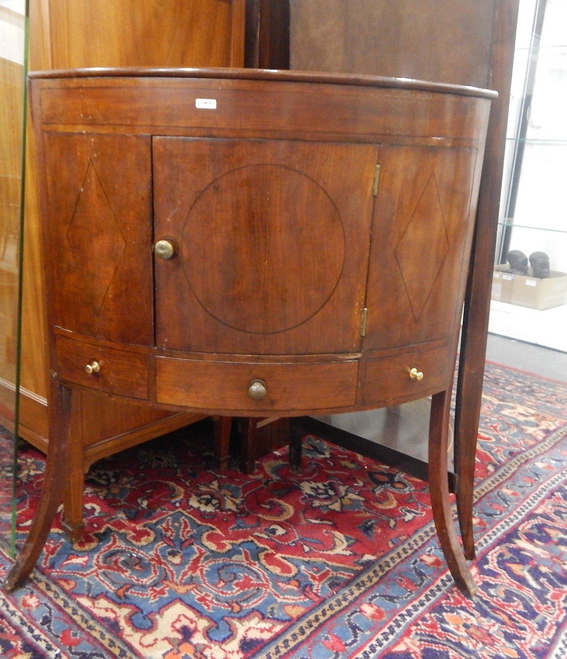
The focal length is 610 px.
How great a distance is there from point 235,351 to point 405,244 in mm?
336

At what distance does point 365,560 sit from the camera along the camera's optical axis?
1.42 metres

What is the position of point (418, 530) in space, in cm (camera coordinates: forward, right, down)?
(154, 34, 51)

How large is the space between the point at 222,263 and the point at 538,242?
2.70 metres

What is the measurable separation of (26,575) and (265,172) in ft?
3.22

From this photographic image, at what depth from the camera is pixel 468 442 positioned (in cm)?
140

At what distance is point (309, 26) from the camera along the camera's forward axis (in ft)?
5.12

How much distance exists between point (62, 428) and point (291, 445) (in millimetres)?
743

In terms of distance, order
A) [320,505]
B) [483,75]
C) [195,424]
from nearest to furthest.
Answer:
[483,75], [320,505], [195,424]

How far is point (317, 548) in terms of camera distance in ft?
4.78

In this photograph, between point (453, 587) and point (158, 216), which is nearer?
point (158, 216)

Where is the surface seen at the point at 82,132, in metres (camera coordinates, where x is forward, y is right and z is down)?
(0.99, -0.33, -0.32)

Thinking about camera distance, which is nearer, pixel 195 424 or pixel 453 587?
pixel 453 587

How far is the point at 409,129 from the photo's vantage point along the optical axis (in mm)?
972

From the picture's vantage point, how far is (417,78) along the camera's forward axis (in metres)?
1.38

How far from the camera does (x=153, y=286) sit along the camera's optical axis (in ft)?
3.31

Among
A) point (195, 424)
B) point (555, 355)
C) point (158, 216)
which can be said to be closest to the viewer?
point (158, 216)

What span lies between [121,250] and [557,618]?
114cm

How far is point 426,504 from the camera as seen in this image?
5.47 feet

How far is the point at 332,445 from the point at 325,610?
0.77m

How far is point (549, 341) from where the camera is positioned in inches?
123

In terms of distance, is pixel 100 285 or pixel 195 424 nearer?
pixel 100 285

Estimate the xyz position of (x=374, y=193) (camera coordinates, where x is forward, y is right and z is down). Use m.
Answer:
(0.98, 0.14, -0.22)
